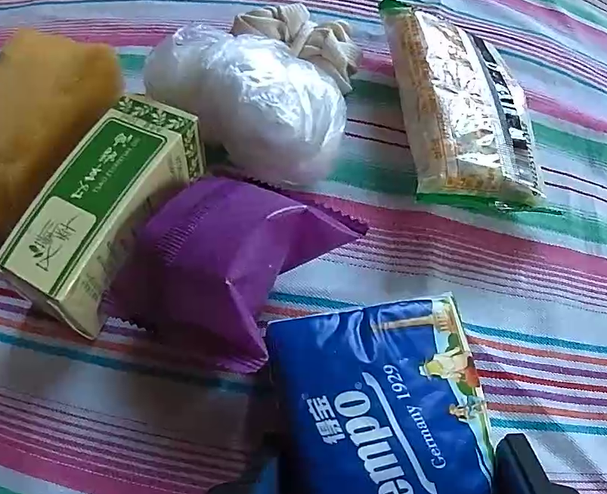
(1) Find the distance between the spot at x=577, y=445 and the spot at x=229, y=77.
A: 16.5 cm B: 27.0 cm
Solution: A: 16.5 cm
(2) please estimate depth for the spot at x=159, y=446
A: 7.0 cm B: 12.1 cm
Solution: B: 12.1 cm
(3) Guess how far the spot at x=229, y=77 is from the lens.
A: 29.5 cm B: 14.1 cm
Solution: B: 14.1 cm
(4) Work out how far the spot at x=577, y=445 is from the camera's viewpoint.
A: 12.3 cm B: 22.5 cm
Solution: A: 12.3 cm
